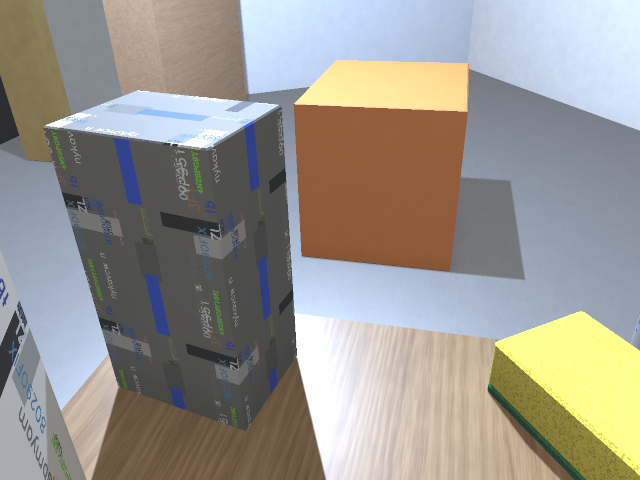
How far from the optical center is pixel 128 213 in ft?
0.848

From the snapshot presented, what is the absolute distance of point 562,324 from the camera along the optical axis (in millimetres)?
319

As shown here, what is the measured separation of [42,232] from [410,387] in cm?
193.7

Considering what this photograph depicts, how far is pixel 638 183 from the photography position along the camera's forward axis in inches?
85.71

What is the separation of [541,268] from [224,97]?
170.3 centimetres

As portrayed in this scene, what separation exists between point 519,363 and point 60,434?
0.742ft

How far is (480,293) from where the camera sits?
156.3 centimetres

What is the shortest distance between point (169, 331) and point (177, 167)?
0.328 feet

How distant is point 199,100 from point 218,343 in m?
0.127

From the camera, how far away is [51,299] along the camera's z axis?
5.228 ft

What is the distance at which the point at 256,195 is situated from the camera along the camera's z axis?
10.50 inches

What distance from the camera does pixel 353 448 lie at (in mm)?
294

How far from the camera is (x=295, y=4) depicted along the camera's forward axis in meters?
3.340

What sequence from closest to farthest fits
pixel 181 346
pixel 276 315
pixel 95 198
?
1. pixel 95 198
2. pixel 181 346
3. pixel 276 315

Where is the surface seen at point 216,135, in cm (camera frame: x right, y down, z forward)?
(-4.5, -4.5, 23.6)

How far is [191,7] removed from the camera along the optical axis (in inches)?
88.39

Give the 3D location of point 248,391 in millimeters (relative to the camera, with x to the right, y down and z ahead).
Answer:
(-39, 83, 299)

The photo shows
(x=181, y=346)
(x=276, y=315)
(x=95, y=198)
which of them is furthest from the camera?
(x=276, y=315)

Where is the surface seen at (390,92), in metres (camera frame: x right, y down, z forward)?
(0.204, -0.427, 1.574)

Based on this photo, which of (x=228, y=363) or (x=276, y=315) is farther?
(x=276, y=315)

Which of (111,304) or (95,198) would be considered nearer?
(95,198)

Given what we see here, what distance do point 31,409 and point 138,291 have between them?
0.094 meters
